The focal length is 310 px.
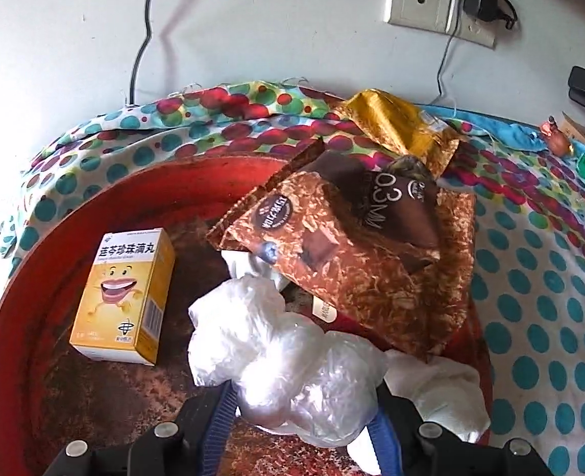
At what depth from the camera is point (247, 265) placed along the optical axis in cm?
17.8

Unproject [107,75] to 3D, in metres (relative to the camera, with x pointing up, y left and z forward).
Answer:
(0.222, 0.238, 0.319)

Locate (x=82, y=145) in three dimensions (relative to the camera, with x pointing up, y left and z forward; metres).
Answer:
(0.117, 0.241, 0.296)

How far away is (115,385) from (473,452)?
196 millimetres

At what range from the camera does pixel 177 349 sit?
7.03 inches

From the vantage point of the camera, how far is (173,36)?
0.305m

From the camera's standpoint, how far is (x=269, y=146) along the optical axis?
0.316m

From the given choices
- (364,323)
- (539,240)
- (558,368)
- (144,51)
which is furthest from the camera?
(144,51)

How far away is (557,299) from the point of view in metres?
0.197

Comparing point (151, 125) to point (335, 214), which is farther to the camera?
point (151, 125)

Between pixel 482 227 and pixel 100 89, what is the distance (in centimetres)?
47.3

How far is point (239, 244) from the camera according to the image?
0.172 m

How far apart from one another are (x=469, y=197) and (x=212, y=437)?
0.630 ft

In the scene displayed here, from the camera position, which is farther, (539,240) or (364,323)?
(539,240)

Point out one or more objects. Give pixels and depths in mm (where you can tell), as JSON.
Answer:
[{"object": "yellow medicine box", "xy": [124, 301], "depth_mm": 167}, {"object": "brown snack bag", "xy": [354, 260], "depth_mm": 135}, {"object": "white crumpled cloth", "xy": [441, 393], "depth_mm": 107}, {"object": "round red tray", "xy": [22, 301]}, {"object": "crumpled clear plastic bag", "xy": [283, 357]}]

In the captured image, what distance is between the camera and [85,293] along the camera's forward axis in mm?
171

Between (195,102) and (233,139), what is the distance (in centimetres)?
7.2

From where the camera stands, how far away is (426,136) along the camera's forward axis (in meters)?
0.301
